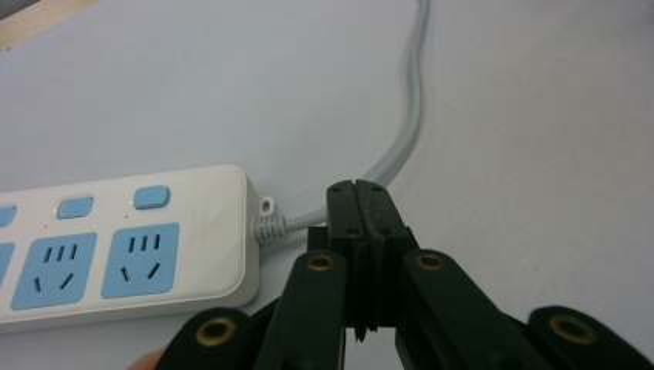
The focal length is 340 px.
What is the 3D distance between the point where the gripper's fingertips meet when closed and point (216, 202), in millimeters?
88

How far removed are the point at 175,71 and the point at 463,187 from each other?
231mm

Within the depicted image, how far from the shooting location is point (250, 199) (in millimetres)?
178

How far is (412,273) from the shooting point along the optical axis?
0.226ft

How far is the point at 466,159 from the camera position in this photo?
20.8cm

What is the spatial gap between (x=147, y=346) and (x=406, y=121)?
19.9 cm

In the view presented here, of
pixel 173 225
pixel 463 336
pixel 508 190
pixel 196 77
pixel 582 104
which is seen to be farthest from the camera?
pixel 196 77

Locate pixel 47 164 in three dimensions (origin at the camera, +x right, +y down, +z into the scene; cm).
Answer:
(-19.4, -1.5, 23.0)

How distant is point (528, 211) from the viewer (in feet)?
0.617

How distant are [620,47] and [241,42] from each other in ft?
0.950

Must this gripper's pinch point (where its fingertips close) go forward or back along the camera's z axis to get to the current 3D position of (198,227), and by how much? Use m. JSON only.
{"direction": "forward", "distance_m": 0.052}

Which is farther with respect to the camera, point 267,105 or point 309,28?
point 309,28

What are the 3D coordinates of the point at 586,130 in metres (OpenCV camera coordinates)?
(0.166, -0.035, 0.212)

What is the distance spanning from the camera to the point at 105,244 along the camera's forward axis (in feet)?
0.540

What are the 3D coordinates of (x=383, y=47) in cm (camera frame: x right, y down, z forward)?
(4.4, -10.8, 26.1)

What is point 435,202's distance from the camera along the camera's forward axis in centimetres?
19.5

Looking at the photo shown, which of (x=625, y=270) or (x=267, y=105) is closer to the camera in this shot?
(x=625, y=270)

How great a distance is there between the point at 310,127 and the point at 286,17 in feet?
0.403

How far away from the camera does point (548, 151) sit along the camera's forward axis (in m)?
0.206

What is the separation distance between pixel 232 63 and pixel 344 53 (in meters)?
0.089

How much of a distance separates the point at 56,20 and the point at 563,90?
463mm

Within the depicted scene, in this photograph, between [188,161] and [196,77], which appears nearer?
[188,161]

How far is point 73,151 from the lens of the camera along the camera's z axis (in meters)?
0.233

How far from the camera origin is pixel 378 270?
0.080 meters

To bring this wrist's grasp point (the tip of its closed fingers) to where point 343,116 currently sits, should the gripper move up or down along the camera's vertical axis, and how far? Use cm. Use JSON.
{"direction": "up", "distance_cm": 5.5}

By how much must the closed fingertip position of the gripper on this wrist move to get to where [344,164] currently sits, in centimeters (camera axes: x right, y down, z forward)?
(0.1, -2.1, 9.9)

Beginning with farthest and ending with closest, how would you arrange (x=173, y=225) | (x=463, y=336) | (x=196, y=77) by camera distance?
(x=196, y=77) > (x=173, y=225) > (x=463, y=336)
